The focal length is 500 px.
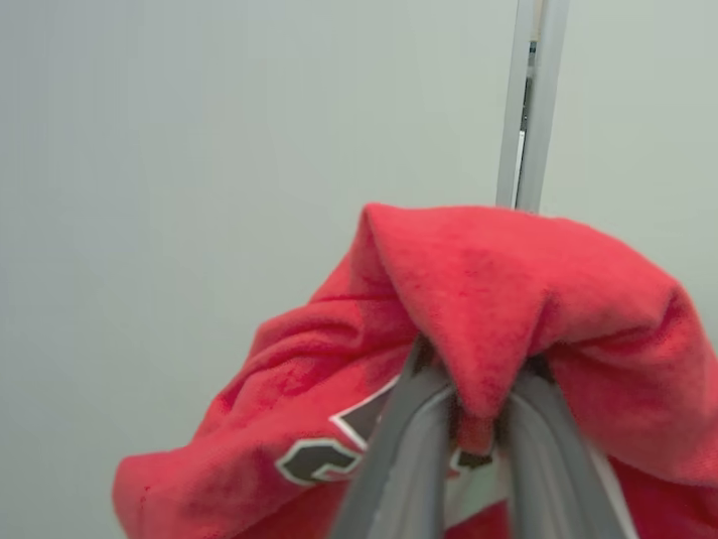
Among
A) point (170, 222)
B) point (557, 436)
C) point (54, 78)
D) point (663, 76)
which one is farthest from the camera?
point (663, 76)

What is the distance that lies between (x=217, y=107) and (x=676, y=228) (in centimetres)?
80.3

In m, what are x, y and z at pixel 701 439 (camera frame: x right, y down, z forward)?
(0.060, 0.030, 0.077)

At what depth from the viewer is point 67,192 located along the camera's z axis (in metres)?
0.586

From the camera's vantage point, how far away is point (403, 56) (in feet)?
2.091

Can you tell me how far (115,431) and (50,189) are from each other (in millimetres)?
299

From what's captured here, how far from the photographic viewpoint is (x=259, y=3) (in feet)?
1.898

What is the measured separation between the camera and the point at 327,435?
0.087m

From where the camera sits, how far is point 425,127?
67.2 centimetres

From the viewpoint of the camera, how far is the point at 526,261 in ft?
0.241

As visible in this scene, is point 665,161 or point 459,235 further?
point 665,161

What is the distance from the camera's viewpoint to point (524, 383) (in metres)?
0.074

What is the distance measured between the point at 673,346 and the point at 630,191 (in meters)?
0.849

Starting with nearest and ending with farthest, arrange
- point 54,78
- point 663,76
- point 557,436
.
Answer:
point 557,436 < point 54,78 < point 663,76

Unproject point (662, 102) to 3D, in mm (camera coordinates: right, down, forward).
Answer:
(513, -289, 760)

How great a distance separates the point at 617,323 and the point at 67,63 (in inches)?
24.44

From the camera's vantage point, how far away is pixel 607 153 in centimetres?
75.9

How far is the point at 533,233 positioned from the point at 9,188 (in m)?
0.624

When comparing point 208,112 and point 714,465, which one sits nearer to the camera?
point 714,465

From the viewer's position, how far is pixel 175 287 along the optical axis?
0.643m

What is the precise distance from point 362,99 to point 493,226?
591mm

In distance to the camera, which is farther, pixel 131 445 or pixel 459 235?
pixel 131 445

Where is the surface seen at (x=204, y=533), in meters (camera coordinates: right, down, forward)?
(-0.027, 0.047, 0.092)
